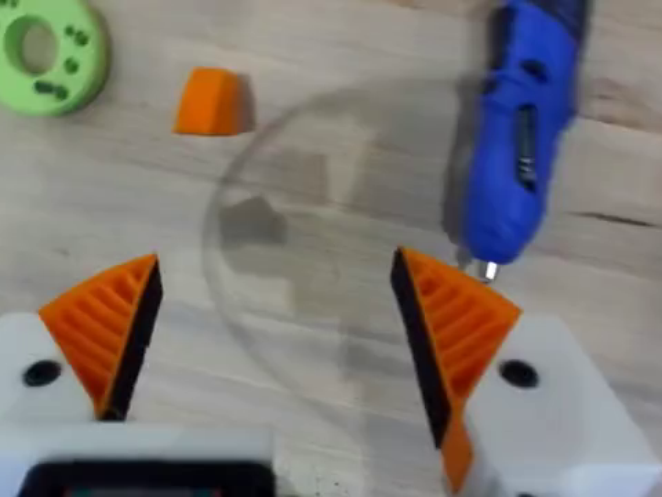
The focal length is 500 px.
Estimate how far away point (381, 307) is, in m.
0.365
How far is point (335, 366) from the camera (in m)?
0.377
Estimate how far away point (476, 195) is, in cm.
31.0
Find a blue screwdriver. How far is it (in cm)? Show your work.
Position in the image: (537, 26)
Edge pixels: (479, 131), (557, 143)
Size in pixels = √((557 − 479)² + (143 − 131)²) = 79 px
Actual size ≈ 4.5 cm
Depth = focal length × actual size / size in pixels = 500 × 4.5 / 79 = 28.5 cm
